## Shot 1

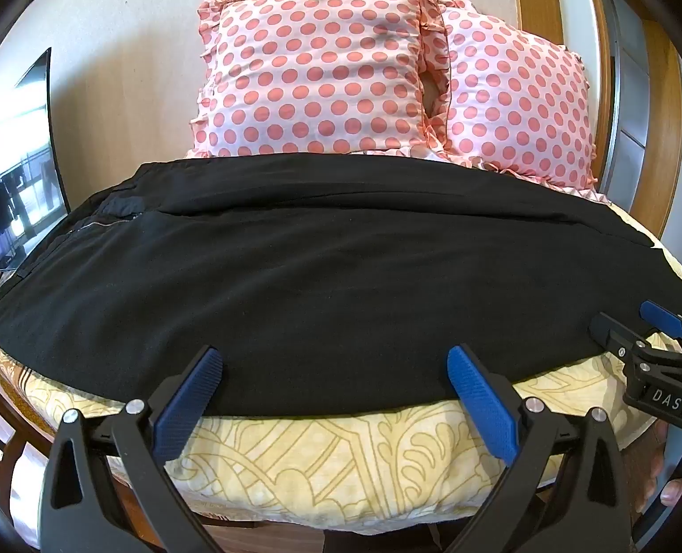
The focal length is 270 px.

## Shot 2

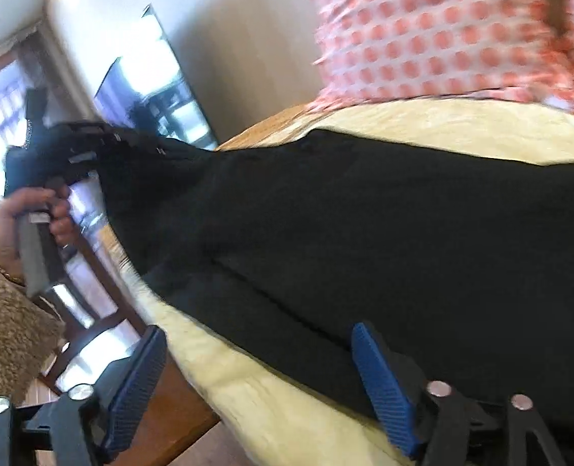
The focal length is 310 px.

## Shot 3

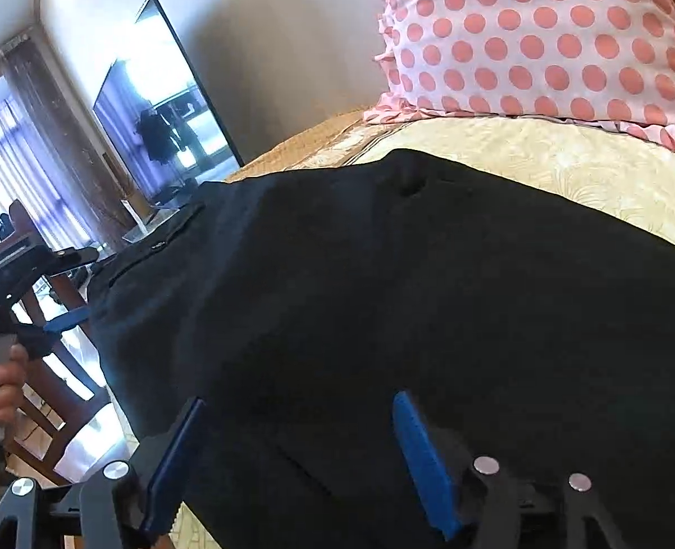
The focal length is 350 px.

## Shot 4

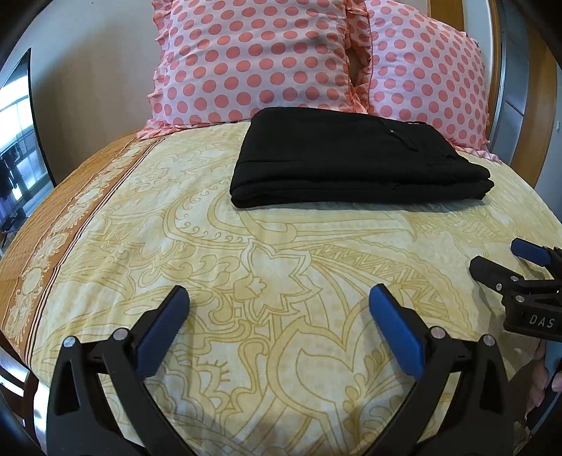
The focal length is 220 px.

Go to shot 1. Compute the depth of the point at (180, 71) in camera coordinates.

The point at (180, 71) sits about 416 mm away.

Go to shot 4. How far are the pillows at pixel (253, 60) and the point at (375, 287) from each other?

About 424 mm apart.

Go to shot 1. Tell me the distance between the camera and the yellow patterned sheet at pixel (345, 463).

Around 78 mm.

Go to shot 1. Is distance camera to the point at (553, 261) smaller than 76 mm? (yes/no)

no

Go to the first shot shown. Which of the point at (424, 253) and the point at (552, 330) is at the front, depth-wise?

The point at (552, 330), it seems.

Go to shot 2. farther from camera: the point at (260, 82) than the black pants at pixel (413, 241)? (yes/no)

yes

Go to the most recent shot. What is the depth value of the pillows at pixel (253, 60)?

Approximately 314 mm.

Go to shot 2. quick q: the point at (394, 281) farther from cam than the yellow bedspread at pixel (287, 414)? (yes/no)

yes

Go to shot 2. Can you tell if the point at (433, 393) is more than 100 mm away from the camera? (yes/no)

no

